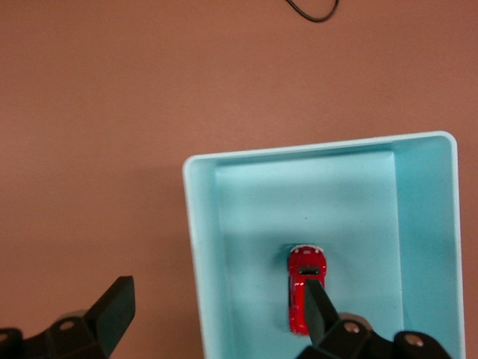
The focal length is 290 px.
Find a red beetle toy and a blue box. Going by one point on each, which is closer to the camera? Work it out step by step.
Red beetle toy: at (301, 268), depth: about 32.8 cm
Blue box: at (202, 247), depth: about 28.9 cm
Comparison: 28.9 < 32.8
Closer to the camera: blue box
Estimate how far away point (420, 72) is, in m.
0.338
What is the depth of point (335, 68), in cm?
34.6
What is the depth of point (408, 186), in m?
0.322
